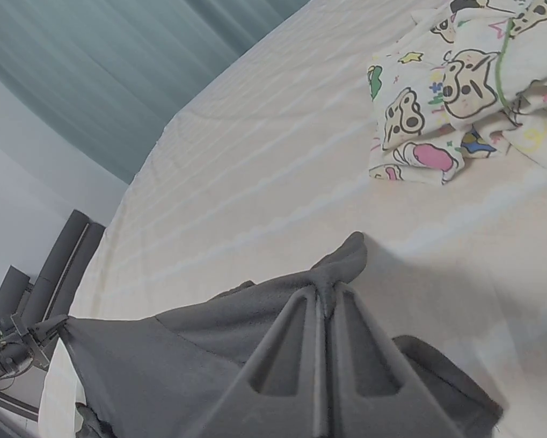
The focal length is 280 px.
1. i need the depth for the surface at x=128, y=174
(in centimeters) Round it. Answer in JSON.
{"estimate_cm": 238}
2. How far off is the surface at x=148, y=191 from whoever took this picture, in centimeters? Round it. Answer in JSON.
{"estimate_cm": 86}
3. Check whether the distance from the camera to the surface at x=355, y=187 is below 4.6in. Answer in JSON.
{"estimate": false}
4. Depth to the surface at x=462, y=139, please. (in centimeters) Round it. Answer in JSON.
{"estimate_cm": 15}
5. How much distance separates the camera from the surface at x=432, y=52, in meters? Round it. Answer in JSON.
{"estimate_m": 0.18}
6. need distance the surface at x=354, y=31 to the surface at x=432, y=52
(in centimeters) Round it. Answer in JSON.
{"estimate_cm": 29}
